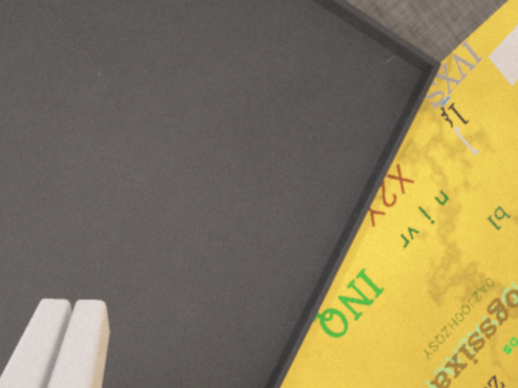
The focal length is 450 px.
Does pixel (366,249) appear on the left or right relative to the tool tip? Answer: Easy: right.
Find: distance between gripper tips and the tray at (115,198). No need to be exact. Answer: The fingertips are 0.12 metres from the tray.
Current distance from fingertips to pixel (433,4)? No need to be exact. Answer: approx 0.25 metres
